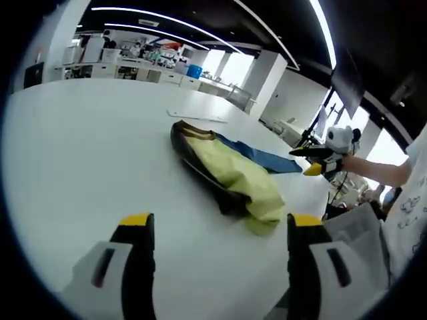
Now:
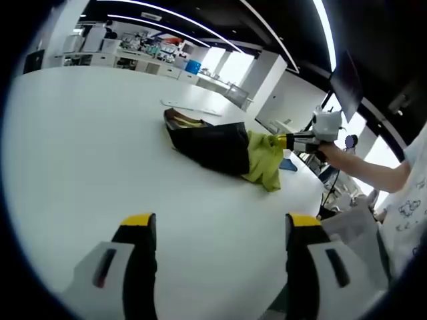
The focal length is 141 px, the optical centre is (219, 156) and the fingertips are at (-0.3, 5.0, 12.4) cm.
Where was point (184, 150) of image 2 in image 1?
[193, 162]
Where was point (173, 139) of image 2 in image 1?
[182, 152]
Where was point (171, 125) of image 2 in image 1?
[180, 137]
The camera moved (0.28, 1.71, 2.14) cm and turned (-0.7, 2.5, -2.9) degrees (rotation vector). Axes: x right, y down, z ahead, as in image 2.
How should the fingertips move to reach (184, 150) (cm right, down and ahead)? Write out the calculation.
Match in image 1: (193, 162)
Lens distortion: small
Corrected for the turn = (193, 162) rotated by (0.7, -2.5, 2.9) degrees = (186, 159)
Shift in y = 159 − 150 = 9 px, too small to triangulate
Estimated depth ≈ 28.6 cm
Right of the camera ≈ -7.3 cm
Down from the camera ≈ -1.3 cm
From the fingertips = (right, down, depth) − fingertips = (-7.3, -1.3, 28.6) − (-0.3, 5.0, 12.4) = (-7.0, -6.3, 16.2) cm
Between the fingers? no
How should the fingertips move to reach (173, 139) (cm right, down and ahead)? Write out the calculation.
Match in image 1: (182, 152)
Lens distortion: small
Corrected for the turn = (182, 152) rotated by (0.7, -2.5, 2.9) degrees = (176, 148)
Shift in y = 148 − 139 = 9 px, too small to triangulate
Estimated depth ≈ 28.1 cm
Right of the camera ≈ -9.5 cm
Down from the camera ≈ -3.5 cm
From the fingertips = (right, down, depth) − fingertips = (-9.5, -3.5, 28.1) − (-0.3, 5.0, 12.4) = (-9.2, -8.5, 15.7) cm
Between the fingers? no
